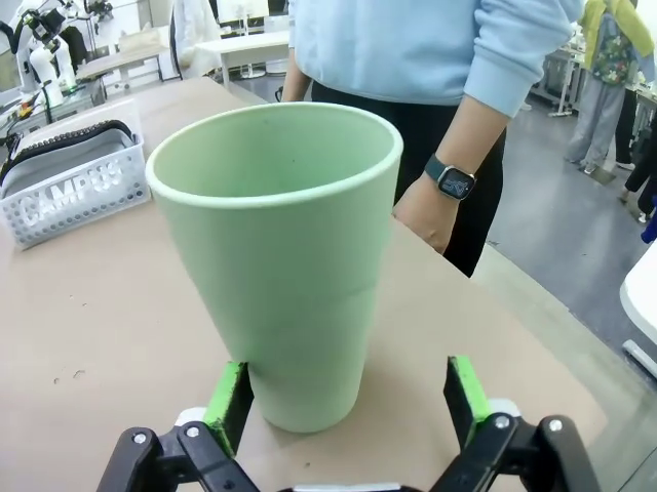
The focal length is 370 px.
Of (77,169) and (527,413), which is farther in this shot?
(77,169)

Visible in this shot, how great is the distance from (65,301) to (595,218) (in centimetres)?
261.8

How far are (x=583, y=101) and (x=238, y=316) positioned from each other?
10.833 feet

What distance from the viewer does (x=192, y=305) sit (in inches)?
10.85

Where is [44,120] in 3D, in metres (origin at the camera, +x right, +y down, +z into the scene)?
(-1.673, -0.795, 1.615)

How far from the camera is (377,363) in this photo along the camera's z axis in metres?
0.232

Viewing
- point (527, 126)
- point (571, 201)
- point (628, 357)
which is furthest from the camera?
point (527, 126)

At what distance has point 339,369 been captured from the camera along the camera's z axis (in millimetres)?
155

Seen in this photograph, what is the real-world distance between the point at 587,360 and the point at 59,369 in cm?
159.3

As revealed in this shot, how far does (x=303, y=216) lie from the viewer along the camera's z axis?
0.093 meters

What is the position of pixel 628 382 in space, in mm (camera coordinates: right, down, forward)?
(1170, 499, 1050)

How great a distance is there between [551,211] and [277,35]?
6.450 ft

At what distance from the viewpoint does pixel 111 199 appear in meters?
0.379

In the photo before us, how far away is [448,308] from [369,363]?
7.8 centimetres

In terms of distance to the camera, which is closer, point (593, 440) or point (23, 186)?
point (593, 440)

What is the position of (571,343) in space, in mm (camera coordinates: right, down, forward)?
(976, 357, 1249)

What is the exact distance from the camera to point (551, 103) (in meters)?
4.050

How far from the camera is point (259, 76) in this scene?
4.881 meters

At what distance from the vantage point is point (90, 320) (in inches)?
10.34

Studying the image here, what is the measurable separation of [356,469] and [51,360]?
244mm

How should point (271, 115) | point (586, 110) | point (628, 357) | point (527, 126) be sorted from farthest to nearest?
point (527, 126), point (586, 110), point (628, 357), point (271, 115)

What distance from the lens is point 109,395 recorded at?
0.691 feet

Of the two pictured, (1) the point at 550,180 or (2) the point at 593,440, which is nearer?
(2) the point at 593,440
